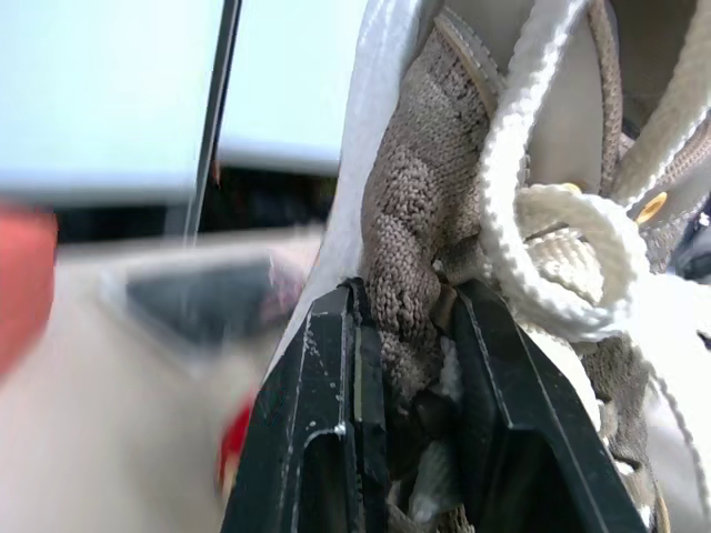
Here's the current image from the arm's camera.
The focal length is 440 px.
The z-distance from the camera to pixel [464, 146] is 3.3 inches.
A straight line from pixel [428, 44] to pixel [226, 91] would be 30.3 inches long.
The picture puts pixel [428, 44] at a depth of 3.5 inches.
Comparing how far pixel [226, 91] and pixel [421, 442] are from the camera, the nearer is pixel [421, 442].
